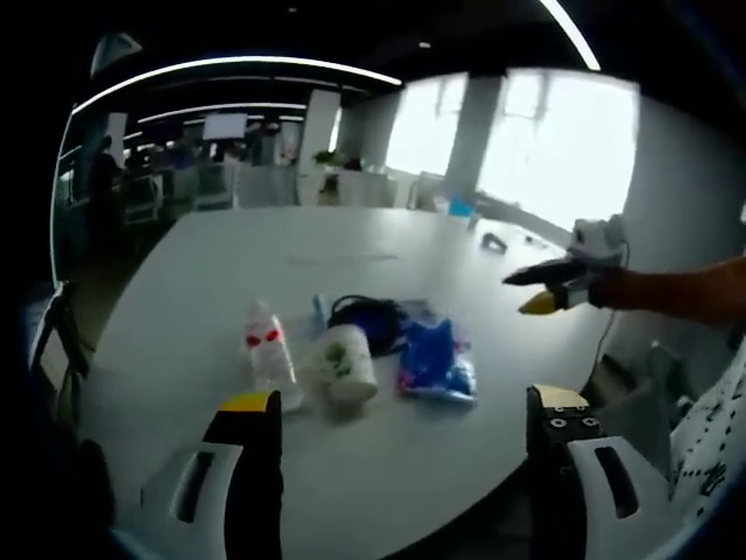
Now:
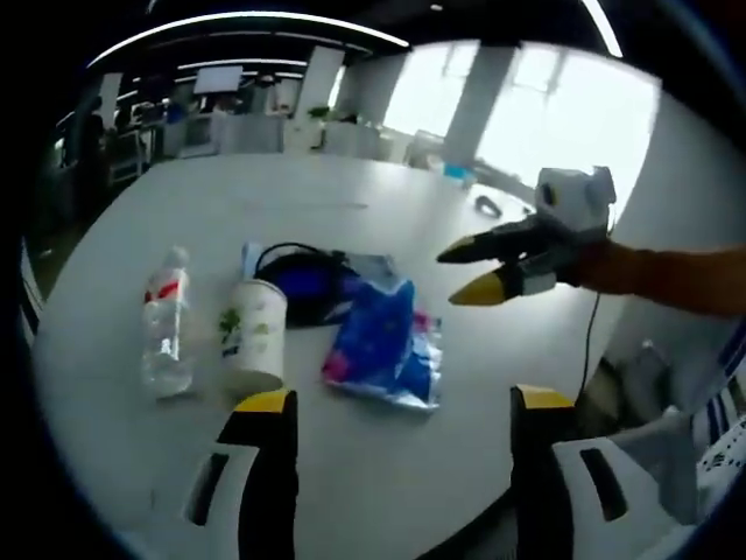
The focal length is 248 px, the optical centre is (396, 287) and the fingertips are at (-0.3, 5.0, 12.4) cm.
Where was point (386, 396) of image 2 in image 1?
[443, 394]
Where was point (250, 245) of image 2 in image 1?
[320, 298]
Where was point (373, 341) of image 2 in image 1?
[428, 360]
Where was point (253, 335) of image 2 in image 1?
[360, 360]
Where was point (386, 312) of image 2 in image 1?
[434, 340]
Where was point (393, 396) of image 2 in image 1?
[447, 393]
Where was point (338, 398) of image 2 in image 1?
[409, 400]
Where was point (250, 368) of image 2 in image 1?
[363, 381]
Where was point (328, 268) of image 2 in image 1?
[385, 313]
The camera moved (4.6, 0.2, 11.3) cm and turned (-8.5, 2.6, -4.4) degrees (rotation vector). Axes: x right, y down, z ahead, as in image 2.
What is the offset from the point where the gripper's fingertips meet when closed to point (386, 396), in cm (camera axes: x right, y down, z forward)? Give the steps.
Match in image 1: (443, 394)
Lens distortion: too large to triangulate
Estimated depth ≈ 18.6 cm
Right of the camera ≈ -0.8 cm
Down from the camera ≈ 8.8 cm
Offset = (right, down, depth) − fingertips = (-0.8, 8.8, 18.6) − (-0.3, 5.0, 12.4) = (-0.5, 3.8, 6.2) cm
Between the fingers? no
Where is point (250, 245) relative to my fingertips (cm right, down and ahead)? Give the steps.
Match in image 1: (320, 298)
Lens distortion: too large to triangulate
Estimated depth ≈ 27.5 cm
Right of the camera ≈ -18.9 cm
Down from the camera ≈ -5.3 cm
Offset = (right, down, depth) − fingertips = (-18.9, -5.3, 27.5) − (-0.3, 5.0, 12.4) = (-18.6, -10.3, 15.1) cm
Between the fingers? no
